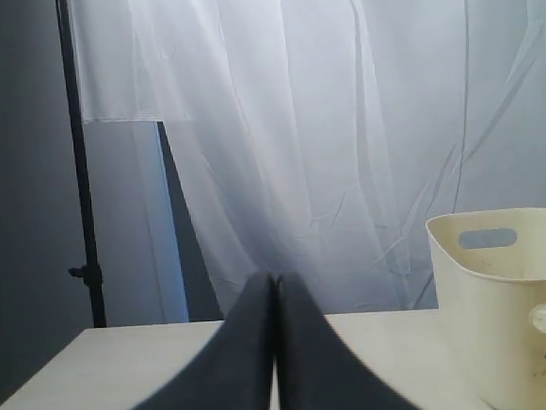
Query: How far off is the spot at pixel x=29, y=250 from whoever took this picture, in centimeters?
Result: 114.5 cm or so.
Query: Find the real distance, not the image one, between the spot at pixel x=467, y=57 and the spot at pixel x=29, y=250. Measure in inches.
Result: Just about 41.3 in.
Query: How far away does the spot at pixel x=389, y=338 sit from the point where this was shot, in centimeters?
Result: Close to 63.2 cm.
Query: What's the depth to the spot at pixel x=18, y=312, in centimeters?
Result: Around 120.1 cm.
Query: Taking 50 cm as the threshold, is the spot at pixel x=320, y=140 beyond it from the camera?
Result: Yes
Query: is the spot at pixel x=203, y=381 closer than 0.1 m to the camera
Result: Yes
